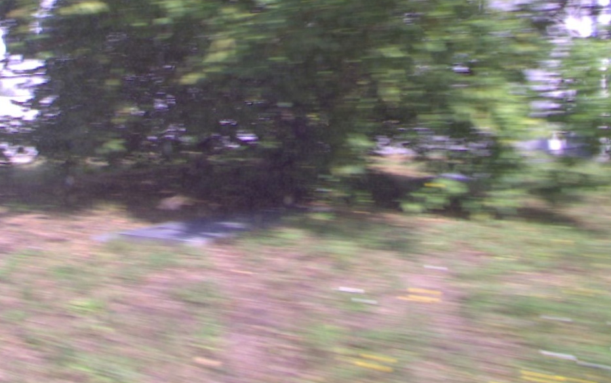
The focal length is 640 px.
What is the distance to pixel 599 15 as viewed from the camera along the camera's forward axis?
5.28 m

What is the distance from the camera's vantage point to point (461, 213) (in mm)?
5445

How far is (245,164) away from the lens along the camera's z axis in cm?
625

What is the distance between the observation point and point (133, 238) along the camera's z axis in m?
4.44

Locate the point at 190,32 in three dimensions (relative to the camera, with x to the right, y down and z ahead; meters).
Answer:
(-0.92, -1.21, 5.02)

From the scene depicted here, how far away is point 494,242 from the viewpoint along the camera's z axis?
478 centimetres

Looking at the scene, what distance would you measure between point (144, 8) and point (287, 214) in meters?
2.05

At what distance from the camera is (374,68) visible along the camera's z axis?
473cm

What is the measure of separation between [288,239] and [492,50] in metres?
3.31

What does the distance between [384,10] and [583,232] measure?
8.15 feet

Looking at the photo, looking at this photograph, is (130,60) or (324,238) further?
(130,60)

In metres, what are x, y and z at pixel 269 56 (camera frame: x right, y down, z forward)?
(-0.25, -0.87, 4.30)

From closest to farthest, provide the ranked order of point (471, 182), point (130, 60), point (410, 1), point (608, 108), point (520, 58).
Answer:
point (410, 1), point (608, 108), point (471, 182), point (520, 58), point (130, 60)

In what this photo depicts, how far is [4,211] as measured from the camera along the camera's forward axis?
5.73m

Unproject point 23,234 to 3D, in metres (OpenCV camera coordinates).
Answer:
(-2.08, 0.31, 4.67)

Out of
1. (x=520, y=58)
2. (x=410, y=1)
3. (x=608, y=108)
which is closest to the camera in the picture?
(x=410, y=1)

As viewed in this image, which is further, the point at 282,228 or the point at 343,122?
the point at 343,122

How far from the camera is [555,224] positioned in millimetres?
5613

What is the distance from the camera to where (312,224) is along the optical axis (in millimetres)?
5109

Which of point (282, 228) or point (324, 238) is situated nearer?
point (324, 238)

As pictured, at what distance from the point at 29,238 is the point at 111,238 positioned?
68 cm

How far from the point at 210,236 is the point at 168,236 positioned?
0.30m

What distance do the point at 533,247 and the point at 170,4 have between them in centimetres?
327
